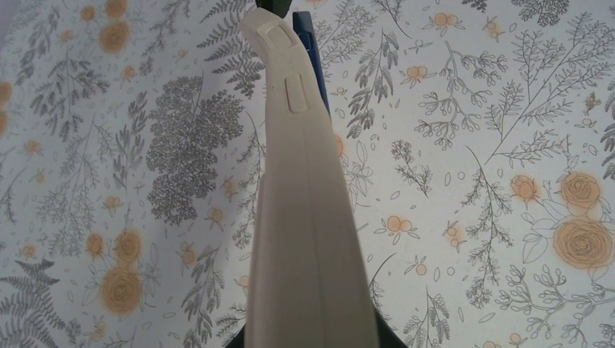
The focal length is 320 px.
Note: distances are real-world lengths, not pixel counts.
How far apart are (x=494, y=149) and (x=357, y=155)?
0.114m

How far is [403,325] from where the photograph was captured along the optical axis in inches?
2.76

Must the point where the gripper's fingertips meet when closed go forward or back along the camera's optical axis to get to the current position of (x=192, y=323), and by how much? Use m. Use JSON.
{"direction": "back", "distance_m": 0.034}

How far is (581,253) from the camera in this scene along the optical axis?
0.237 meters

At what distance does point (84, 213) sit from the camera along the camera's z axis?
0.326 metres

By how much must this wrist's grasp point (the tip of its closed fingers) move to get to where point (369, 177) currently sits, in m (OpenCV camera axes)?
(0.052, -0.030, 0.182)

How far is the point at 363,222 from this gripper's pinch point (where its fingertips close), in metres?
0.182

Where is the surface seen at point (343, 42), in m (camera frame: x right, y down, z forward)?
(0.034, -0.127, 0.304)

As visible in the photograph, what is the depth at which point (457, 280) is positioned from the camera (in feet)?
0.819

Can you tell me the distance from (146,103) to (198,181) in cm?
11.0

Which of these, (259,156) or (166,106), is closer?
(259,156)

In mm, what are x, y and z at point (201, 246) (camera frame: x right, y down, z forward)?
(-101, 69, 295)

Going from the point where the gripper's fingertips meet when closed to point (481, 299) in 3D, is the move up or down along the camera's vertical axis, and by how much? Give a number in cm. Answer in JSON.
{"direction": "down", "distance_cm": 6.5}

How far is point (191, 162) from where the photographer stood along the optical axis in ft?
1.024

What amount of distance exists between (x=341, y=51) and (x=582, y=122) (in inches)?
8.31

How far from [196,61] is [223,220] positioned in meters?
0.171

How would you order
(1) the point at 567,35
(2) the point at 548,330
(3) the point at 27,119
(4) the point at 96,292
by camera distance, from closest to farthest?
(2) the point at 548,330 < (1) the point at 567,35 < (4) the point at 96,292 < (3) the point at 27,119

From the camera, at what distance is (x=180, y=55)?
33.7 centimetres

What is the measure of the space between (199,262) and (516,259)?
27.0cm

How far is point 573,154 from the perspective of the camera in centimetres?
25.0

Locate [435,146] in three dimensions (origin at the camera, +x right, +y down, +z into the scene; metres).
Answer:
(0.110, -0.023, 0.271)

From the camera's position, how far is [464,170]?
26.3 centimetres

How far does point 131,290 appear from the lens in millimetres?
301

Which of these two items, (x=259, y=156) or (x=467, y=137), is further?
(x=259, y=156)

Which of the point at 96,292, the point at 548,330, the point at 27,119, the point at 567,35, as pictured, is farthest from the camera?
the point at 27,119

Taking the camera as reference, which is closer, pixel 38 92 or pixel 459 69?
pixel 459 69

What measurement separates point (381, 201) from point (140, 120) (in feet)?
0.862
